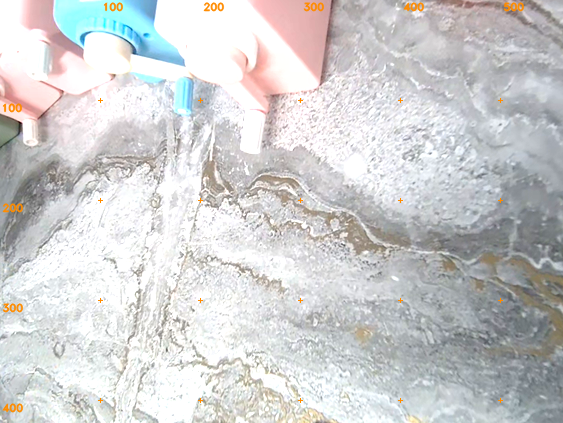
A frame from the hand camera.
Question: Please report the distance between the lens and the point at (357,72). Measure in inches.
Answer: 8.1 inches

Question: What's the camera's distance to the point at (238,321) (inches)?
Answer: 8.4 inches

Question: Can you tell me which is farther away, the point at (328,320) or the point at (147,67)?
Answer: The point at (147,67)

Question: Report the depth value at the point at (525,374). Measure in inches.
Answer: 5.7 inches

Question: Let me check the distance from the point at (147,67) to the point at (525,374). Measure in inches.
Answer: 9.2 inches

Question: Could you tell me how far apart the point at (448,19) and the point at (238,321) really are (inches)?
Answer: 6.9 inches

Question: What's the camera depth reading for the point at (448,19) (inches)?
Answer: 7.3 inches

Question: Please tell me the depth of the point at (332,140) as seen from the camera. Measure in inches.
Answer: 8.1 inches

